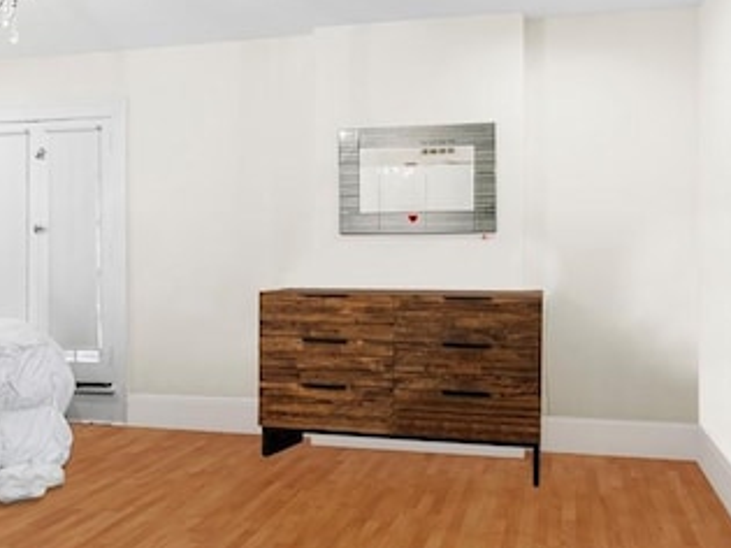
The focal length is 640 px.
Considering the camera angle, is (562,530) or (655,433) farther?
(655,433)

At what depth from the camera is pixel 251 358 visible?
4.37 meters

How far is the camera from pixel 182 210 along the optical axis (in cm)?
451

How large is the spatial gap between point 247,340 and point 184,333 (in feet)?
1.54

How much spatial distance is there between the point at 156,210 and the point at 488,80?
8.03ft

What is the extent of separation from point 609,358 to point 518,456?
78cm

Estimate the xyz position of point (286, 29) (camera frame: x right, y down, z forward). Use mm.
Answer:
(-493, -1575, 4095)

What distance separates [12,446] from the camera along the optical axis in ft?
10.8

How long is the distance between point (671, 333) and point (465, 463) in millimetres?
1417

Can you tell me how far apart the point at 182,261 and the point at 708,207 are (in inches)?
132

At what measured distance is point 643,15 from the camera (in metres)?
3.61

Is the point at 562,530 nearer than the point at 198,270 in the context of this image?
Yes

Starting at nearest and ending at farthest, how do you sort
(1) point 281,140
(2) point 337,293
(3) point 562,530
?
1. (3) point 562,530
2. (2) point 337,293
3. (1) point 281,140

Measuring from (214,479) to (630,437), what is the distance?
2.34 metres

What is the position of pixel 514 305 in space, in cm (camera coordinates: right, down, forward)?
(77, 16, 320)

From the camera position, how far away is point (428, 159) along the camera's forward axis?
3.80 meters

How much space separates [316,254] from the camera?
408 centimetres

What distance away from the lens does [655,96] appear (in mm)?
3596

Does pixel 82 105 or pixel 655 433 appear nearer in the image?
pixel 655 433

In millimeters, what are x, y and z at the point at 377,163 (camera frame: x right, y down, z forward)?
(84, -681, 3903)

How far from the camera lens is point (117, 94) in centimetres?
461

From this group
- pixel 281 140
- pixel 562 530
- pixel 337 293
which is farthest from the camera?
pixel 281 140

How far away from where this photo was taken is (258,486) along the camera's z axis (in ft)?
10.7
